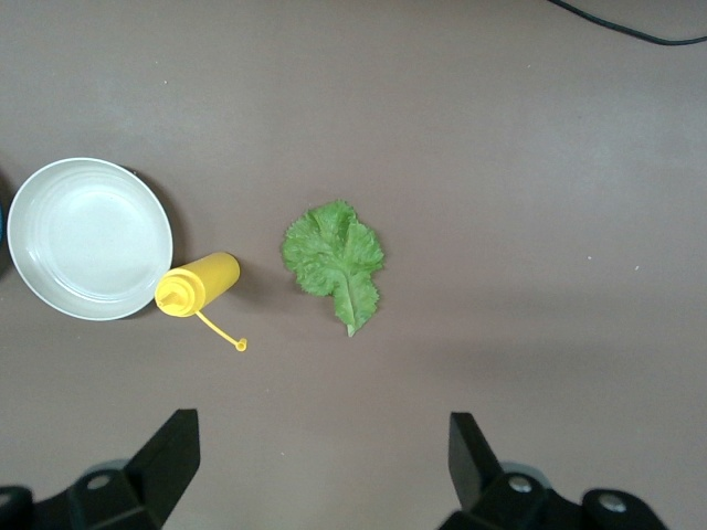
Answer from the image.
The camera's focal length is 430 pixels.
A curtain drawn across the picture starting from the left side would cover which first, the lettuce leaf at (333, 253) or the yellow squeeze bottle at (194, 284)?
a. the lettuce leaf b. the yellow squeeze bottle
=> b
If I drag the yellow squeeze bottle at (194, 284) straight away from the lettuce leaf at (333, 253), which way does it move in the image, left or right?
a. right b. left
=> b
